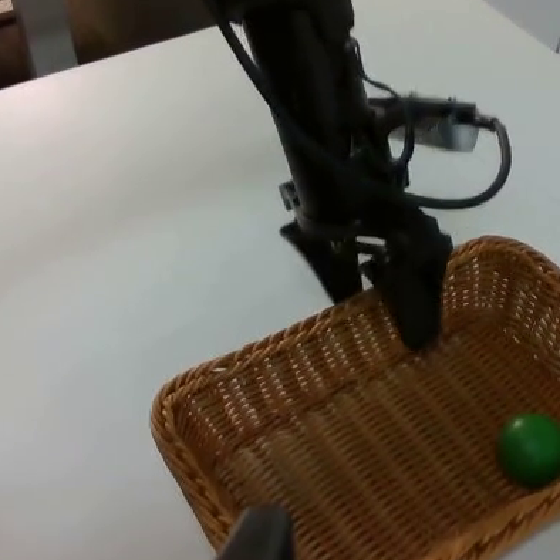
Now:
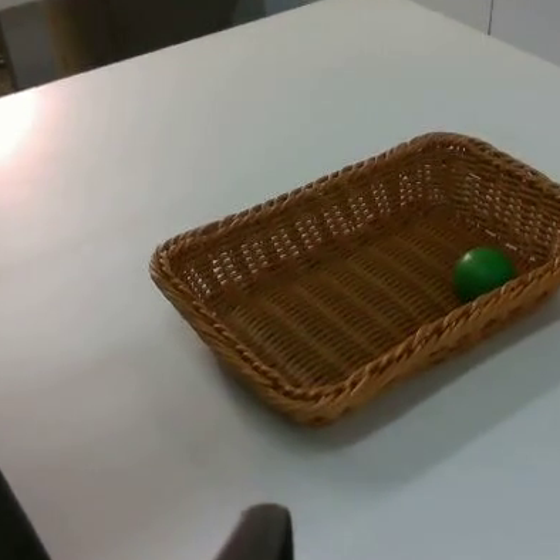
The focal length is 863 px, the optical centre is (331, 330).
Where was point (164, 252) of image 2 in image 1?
[168, 398]
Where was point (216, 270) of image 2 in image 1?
[227, 406]
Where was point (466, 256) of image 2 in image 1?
[517, 422]
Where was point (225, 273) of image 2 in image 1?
[237, 408]
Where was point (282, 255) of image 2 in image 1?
[303, 383]
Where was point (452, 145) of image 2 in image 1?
[508, 255]
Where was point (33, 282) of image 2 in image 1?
[22, 377]
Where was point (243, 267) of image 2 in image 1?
[259, 400]
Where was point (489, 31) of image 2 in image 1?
[558, 48]
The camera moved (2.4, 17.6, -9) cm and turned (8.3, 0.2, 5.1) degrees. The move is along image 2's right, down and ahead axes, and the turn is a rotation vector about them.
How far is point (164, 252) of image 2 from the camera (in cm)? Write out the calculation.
Same point in image 1: (168, 398)
Lens distortion: small
Without the rotation = (168, 398) rotated by (-8.3, -0.2, -5.1) degrees = (174, 541)
Disparity in y = 541 - 252 = 289 px
Pixels from centre = 541 - 330 = 211 px
Depth = (focal length * move down - pixels from centre * move ahead) / disparity = (863 * 17.6 - 211 * (-9)) / 289 = (15188.8 - (-1899)) / 289 = 17087.8 / 289 = 59.1 cm
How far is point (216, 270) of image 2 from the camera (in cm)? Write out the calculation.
Same point in image 1: (227, 406)
Lens distortion: small
Without the rotation = (227, 406) rotated by (-8.3, -0.2, -5.1) degrees = (234, 544)
Disparity in y = 544 - 270 = 274 px
Pixels from centre = 544 - 330 = 214 px
Depth = (focal length * move down - pixels from centre * move ahead) / disparity = (863 * 17.6 - 214 * (-9)) / 274 = (15188.8 - (-1926)) / 274 = 17114.8 / 274 = 62.5 cm
